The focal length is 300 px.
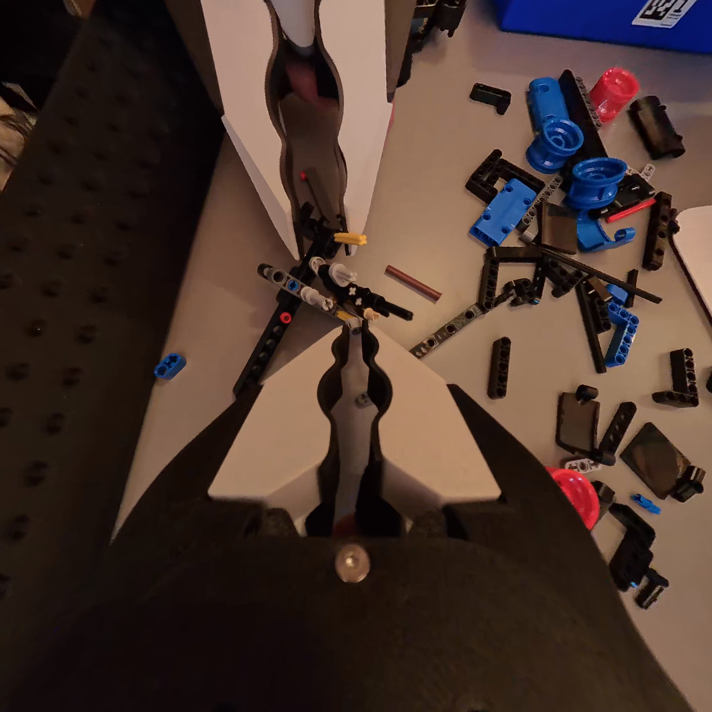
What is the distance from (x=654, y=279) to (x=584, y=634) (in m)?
0.273

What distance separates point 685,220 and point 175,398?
1.254 ft

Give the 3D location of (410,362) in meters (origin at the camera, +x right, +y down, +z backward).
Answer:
(0.019, 0.002, -0.105)

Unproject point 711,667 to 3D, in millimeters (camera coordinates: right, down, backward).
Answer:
(189, 166, -159)

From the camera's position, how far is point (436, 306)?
19.6cm

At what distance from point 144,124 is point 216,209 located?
0.061m

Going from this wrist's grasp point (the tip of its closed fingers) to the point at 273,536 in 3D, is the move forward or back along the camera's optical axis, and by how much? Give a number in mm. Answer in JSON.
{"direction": "back", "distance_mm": 100}

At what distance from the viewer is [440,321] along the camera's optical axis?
0.194m

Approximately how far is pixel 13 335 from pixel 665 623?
0.369 meters

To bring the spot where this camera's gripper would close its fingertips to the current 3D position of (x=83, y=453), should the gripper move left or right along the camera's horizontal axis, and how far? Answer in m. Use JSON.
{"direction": "left", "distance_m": 0.126}

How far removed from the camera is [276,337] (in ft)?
0.547

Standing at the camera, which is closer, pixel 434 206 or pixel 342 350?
pixel 342 350

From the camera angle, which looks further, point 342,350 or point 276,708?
point 342,350

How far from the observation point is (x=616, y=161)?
0.677 feet

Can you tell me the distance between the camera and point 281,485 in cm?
6.5

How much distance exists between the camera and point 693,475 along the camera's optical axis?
0.177 meters

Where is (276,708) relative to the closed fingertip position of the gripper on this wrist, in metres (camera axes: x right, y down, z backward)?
(-0.010, 0.058, 0.116)

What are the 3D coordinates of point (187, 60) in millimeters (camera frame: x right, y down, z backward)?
(-112, -197, -199)

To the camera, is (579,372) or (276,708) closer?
(276,708)

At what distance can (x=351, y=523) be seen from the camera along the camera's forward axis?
0.159 m

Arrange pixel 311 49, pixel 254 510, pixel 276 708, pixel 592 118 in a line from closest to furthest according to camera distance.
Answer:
1. pixel 276 708
2. pixel 254 510
3. pixel 311 49
4. pixel 592 118

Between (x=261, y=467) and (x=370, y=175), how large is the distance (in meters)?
0.131

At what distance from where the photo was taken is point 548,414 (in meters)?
0.185

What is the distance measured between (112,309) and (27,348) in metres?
0.040

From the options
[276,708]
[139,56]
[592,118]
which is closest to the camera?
[276,708]

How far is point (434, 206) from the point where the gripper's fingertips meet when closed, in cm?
12.5

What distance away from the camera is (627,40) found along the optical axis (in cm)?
27.8
